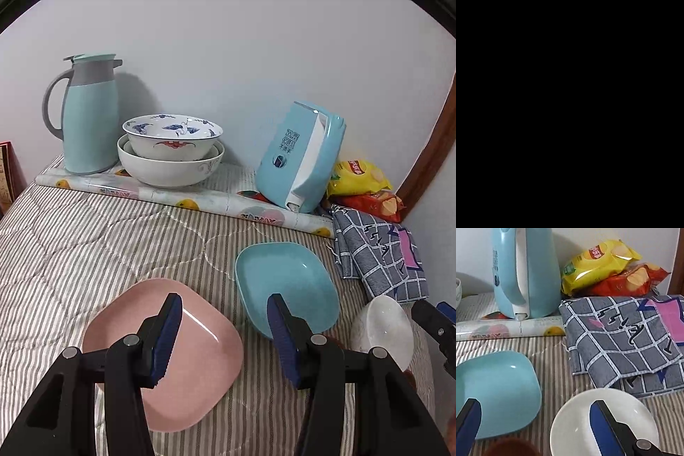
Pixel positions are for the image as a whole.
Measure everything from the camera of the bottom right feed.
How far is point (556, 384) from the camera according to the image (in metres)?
0.312

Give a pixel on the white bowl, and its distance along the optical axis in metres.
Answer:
(577,440), 0.225 metres

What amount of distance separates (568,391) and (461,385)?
17.1cm

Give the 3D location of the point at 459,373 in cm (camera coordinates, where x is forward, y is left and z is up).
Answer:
(29.3, 17.6, -5.1)

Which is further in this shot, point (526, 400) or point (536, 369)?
point (536, 369)

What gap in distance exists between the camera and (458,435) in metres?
0.069

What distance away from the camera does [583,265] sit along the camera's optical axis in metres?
0.421

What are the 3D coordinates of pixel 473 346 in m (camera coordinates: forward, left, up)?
(0.365, 0.186, -0.007)

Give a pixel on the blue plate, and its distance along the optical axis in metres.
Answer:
(498, 386), 0.295 metres

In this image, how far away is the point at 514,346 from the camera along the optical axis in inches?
14.48

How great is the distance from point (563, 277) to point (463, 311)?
25.5cm

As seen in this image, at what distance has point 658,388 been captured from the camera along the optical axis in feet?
0.998

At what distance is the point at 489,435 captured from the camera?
0.217m

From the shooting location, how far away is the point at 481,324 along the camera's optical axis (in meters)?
0.368

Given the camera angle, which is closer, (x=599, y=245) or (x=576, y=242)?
(x=599, y=245)

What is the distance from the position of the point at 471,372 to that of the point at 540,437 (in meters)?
0.156

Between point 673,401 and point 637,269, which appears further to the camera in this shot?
point 637,269

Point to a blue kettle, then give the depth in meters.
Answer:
(528, 266), 0.341 meters

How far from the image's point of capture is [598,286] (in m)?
0.425

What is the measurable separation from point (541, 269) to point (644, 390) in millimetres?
271
